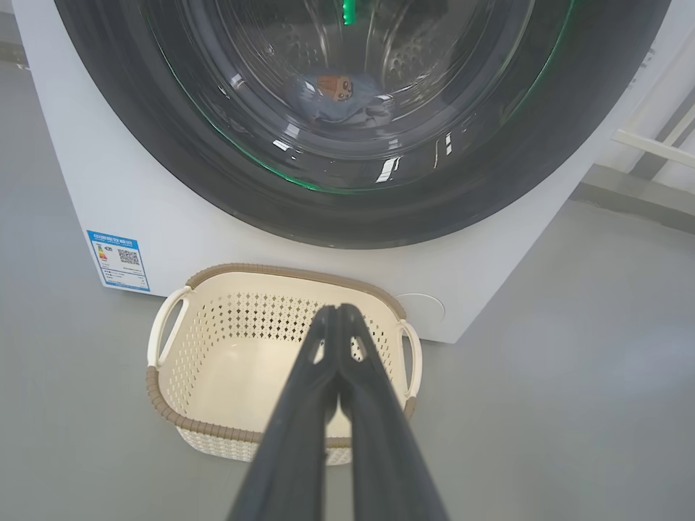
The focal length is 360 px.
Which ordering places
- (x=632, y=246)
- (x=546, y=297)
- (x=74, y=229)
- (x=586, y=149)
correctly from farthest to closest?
(x=632, y=246)
(x=546, y=297)
(x=74, y=229)
(x=586, y=149)

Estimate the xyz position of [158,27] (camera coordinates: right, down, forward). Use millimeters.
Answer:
(-162, -201, 292)

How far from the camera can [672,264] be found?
106.0cm

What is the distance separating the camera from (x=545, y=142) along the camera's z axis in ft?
1.06

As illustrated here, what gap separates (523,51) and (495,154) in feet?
0.29

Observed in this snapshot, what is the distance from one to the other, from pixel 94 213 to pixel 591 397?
82.4 centimetres

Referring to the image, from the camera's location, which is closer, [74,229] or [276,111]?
[276,111]

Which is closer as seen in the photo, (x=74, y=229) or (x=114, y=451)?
(x=114, y=451)

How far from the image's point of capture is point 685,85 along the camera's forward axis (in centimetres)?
110.2

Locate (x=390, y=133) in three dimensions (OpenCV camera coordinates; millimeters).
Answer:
(47, -137, 379)

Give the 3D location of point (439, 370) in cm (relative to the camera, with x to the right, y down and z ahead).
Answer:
(15.3, 18.3, 58.9)

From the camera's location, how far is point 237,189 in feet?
1.23

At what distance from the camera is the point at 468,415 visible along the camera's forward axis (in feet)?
1.76

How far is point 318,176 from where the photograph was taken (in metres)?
0.38

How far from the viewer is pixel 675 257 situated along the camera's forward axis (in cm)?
109.7

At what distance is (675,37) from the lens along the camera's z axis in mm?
295

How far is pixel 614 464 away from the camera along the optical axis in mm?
528

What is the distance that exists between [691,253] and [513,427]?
3.633 feet

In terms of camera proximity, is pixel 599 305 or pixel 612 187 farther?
pixel 612 187

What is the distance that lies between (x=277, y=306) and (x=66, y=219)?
18.04 inches

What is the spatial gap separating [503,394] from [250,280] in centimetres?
44.4

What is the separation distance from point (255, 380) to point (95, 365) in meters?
0.21

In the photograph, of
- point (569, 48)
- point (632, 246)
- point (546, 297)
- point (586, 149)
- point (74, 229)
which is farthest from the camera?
point (632, 246)
